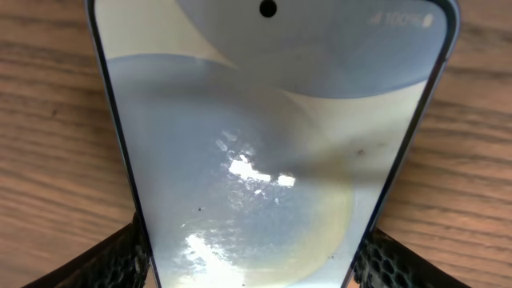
EE-frame vertical error the phone = 2.2 inches up.
